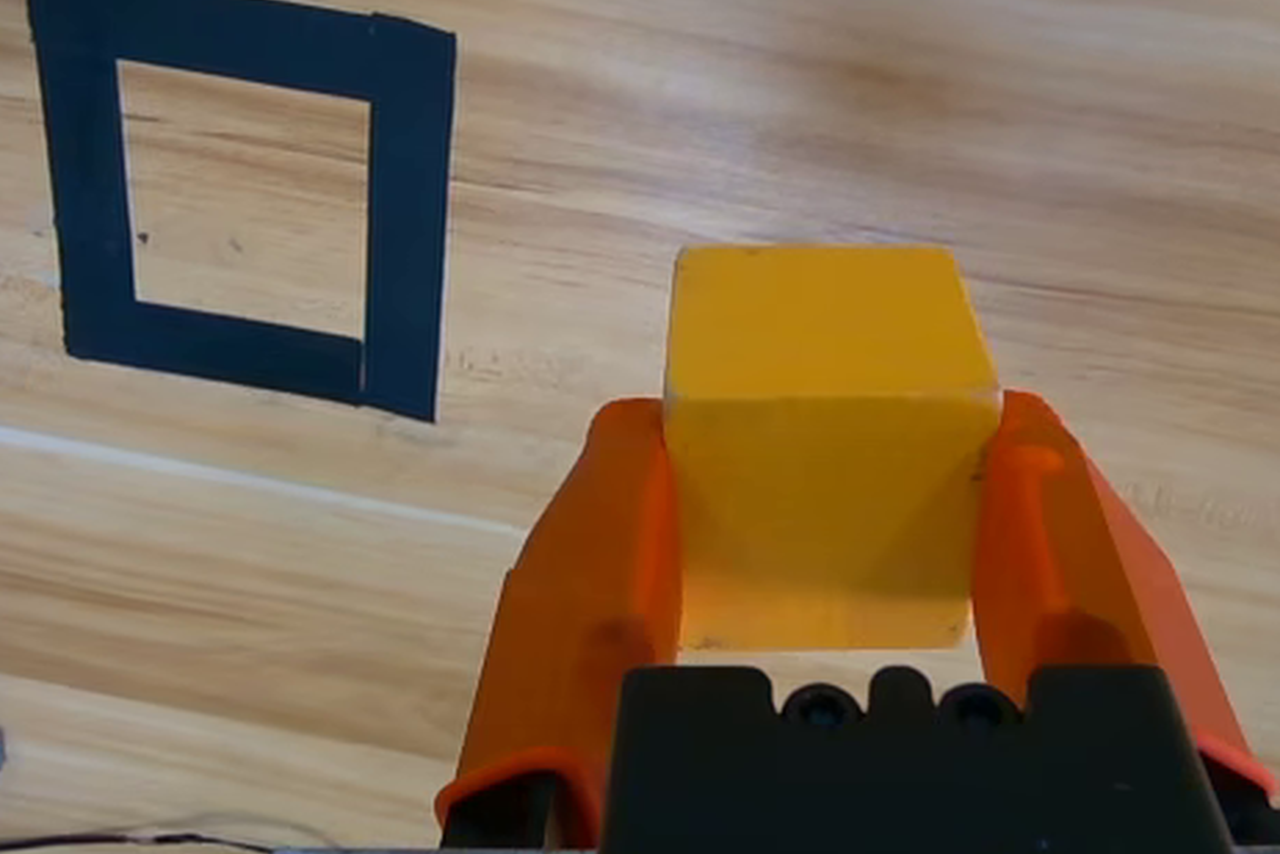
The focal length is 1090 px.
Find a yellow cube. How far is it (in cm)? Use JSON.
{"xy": [836, 402], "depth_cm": 12.7}
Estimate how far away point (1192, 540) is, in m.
0.287
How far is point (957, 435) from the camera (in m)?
0.130
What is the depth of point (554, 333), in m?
0.276
